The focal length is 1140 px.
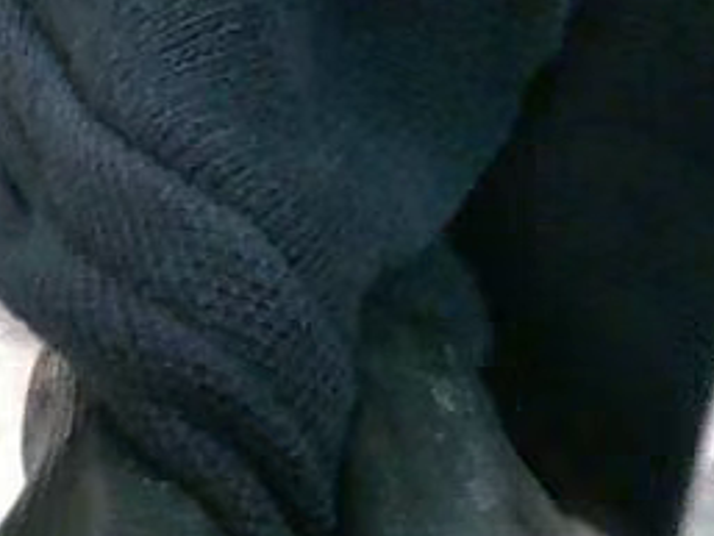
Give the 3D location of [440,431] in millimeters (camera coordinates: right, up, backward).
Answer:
(5, -9, -65)

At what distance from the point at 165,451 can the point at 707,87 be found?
0.048 m

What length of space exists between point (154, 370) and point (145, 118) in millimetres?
15

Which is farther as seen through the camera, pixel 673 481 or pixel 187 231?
pixel 673 481

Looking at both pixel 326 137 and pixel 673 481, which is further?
pixel 673 481

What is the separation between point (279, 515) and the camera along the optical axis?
61 mm

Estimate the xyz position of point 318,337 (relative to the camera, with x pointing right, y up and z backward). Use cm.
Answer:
(-0.2, -0.4, -6.3)

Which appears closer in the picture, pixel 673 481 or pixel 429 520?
pixel 429 520

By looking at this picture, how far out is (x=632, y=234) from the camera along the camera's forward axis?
9.5 cm

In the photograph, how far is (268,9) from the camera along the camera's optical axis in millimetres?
69

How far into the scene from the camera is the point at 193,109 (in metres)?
0.065

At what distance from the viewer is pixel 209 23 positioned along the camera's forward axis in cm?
6.7

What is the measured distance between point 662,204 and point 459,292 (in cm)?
1.8

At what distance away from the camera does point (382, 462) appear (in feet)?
0.208

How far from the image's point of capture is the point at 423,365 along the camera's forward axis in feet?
0.231

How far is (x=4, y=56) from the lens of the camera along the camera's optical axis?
7.0cm

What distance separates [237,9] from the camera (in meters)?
0.068

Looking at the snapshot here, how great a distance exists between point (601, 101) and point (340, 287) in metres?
0.029

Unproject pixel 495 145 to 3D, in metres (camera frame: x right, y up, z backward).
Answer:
(0.010, 0.009, -0.085)
